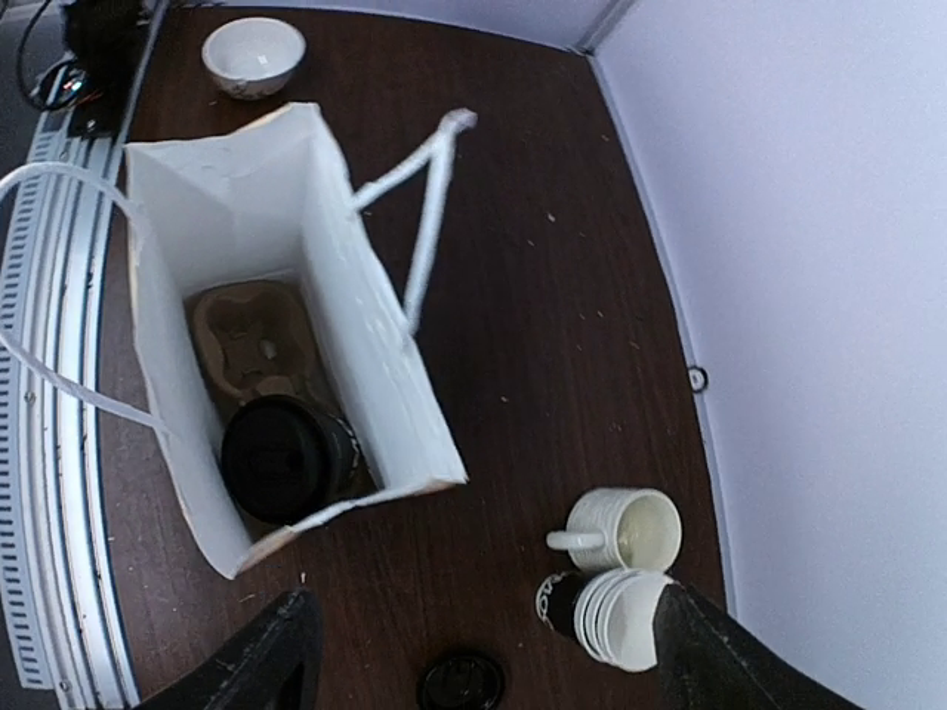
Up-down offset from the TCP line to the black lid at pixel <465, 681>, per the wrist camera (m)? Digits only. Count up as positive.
-0.382
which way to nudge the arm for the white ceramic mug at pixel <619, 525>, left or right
right
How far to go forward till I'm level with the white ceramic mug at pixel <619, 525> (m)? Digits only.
0.313
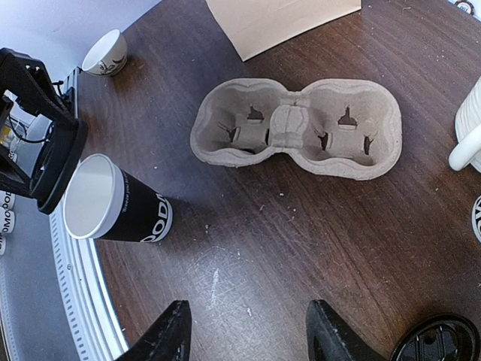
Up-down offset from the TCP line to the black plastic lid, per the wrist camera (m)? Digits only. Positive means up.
-0.108
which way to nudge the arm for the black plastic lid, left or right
right
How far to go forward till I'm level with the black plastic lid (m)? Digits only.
0.017
